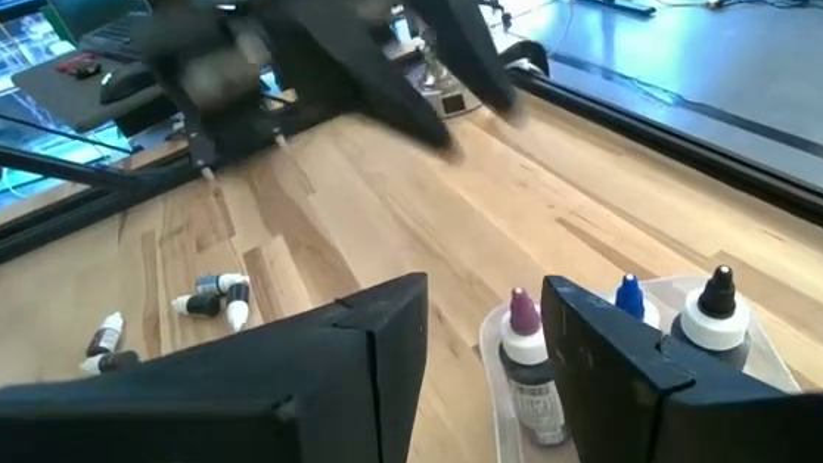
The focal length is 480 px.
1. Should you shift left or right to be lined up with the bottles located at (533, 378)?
right
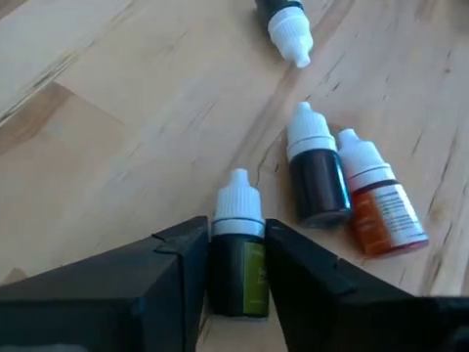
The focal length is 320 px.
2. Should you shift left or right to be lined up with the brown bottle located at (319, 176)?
right
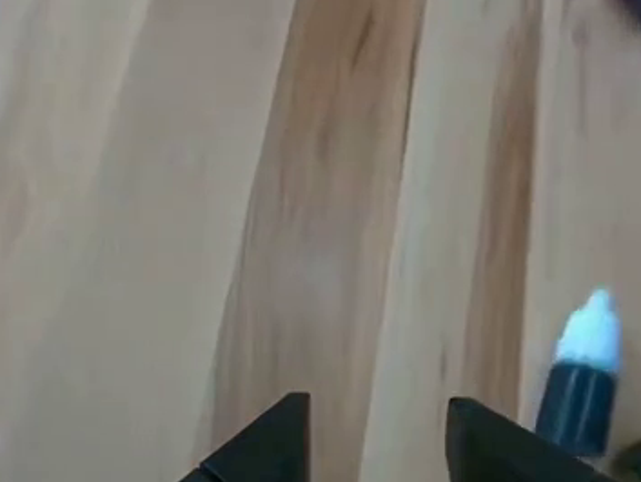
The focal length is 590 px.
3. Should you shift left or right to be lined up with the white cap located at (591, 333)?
right
